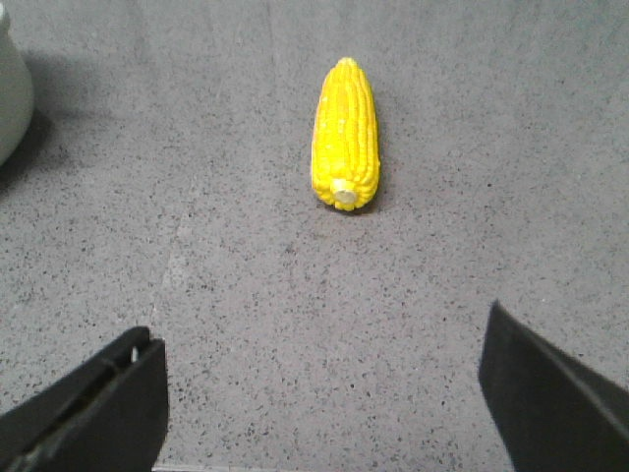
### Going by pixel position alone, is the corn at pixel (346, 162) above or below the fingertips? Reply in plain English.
The corn at pixel (346, 162) appears above the fingertips in the picture.

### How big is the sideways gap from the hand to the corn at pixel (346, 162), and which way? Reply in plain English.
The lateral shift required before the jaws line up with the corn at pixel (346, 162) is 20 mm right.

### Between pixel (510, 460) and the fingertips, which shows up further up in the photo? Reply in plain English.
In the photo, the fingertips appear further up.

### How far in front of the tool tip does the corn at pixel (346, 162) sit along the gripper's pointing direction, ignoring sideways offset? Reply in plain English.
The forward offset of the corn at pixel (346, 162) from the gripper's fingertips along the gripper's pointing direction is 235 mm.

